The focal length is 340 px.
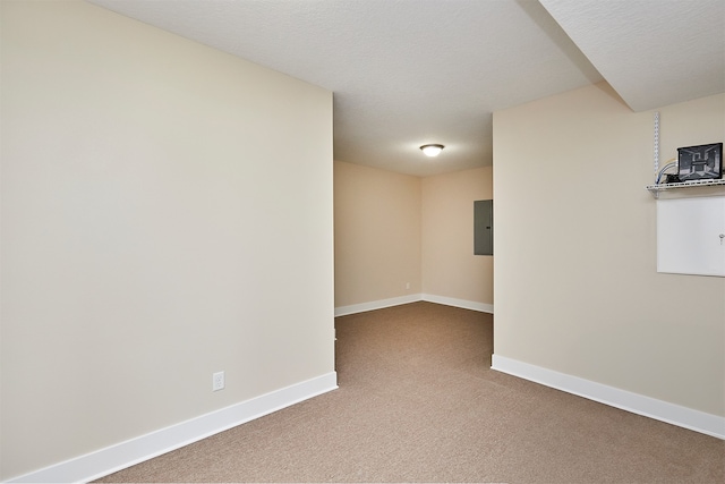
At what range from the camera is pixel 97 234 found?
6.21 ft

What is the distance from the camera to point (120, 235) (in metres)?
1.96

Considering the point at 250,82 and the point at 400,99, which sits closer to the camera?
the point at 250,82

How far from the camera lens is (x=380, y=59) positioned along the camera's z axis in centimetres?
244

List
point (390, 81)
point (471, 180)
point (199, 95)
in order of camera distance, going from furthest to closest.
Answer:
1. point (471, 180)
2. point (390, 81)
3. point (199, 95)

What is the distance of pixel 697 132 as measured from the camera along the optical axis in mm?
2332

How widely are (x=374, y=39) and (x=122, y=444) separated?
284 cm

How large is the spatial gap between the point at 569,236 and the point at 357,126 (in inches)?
95.1

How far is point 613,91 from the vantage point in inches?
104

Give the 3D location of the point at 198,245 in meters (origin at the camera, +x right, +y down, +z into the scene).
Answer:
(-1.07, 0.02, 2.25)

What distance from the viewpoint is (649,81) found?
209 centimetres

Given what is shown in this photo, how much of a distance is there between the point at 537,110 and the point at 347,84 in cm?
175

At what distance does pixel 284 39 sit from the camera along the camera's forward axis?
2182 millimetres

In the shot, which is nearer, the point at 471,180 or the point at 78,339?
the point at 78,339

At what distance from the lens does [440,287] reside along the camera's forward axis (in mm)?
6762

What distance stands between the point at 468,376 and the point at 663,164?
227cm

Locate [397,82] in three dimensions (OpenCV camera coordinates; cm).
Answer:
(28, -130, 279)

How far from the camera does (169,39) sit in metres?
2.13

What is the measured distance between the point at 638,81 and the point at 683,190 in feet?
2.83

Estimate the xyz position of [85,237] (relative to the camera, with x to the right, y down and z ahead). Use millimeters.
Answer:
(-1497, -24, 1858)

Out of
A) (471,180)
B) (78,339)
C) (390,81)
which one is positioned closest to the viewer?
(78,339)

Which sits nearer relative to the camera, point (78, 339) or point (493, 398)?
point (78, 339)

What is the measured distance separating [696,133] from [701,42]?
91 cm
